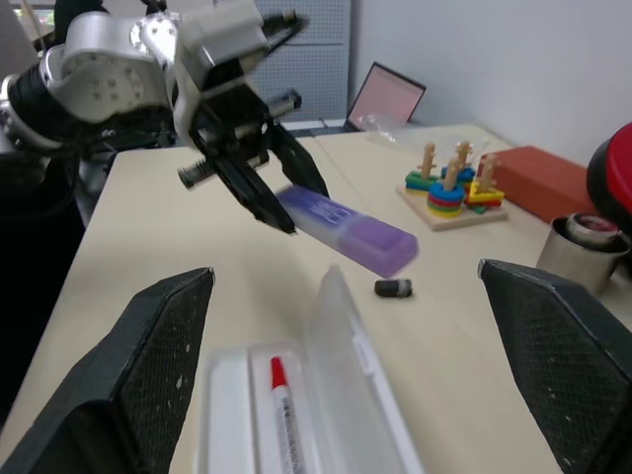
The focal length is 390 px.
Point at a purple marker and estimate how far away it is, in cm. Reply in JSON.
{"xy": [371, 242], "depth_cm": 21.9}
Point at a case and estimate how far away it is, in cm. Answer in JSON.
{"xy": [373, 432], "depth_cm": 21.8}
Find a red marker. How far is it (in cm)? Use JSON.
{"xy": [283, 409], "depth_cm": 29.5}
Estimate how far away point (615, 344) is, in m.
0.06
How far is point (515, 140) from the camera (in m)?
0.80
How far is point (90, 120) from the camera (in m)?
0.31
